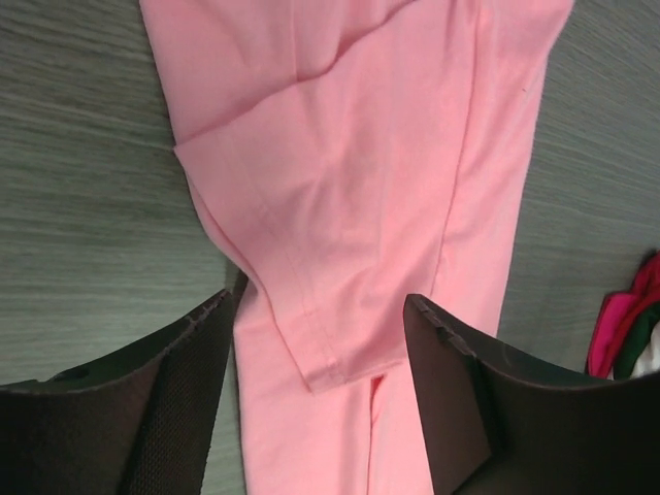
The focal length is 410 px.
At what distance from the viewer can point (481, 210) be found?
27.2 cm

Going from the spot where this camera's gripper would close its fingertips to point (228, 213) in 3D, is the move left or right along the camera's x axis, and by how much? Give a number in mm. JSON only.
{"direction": "left", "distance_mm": 44}

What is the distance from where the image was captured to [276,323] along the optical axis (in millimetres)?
218

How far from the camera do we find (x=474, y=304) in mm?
298

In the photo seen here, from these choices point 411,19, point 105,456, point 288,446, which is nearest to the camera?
point 105,456

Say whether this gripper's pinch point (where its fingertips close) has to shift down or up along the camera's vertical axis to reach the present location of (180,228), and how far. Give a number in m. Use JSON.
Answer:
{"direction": "up", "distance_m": 0.028}

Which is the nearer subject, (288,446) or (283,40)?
(283,40)

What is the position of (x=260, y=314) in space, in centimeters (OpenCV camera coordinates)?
(-3.7, 3.3, 21.1)

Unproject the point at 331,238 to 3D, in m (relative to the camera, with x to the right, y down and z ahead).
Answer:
(0.000, -0.006, 0.221)

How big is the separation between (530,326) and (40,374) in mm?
355

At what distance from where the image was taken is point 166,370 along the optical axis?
0.082 meters

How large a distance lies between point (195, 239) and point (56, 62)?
82 millimetres

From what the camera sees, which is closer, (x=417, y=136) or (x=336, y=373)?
(x=417, y=136)

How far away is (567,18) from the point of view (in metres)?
0.262

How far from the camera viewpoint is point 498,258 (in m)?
0.302

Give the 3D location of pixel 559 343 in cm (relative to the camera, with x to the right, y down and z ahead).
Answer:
(22.5, 9.3, 39.5)

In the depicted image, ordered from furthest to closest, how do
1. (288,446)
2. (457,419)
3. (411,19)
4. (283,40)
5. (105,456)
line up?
(288,446)
(411,19)
(283,40)
(457,419)
(105,456)

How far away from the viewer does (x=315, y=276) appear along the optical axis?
0.729 feet

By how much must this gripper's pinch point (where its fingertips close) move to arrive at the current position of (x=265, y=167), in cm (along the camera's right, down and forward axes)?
(-2.7, -5.7, 4.0)

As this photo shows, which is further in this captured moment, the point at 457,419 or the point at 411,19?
the point at 411,19

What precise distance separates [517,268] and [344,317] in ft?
0.531

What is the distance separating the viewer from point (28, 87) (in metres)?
0.138

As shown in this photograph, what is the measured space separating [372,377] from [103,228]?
0.616 ft

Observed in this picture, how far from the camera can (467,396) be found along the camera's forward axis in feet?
0.276

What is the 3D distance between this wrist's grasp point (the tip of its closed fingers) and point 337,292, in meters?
0.085

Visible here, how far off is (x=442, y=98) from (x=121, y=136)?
0.169 meters

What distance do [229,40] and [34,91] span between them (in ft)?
0.240
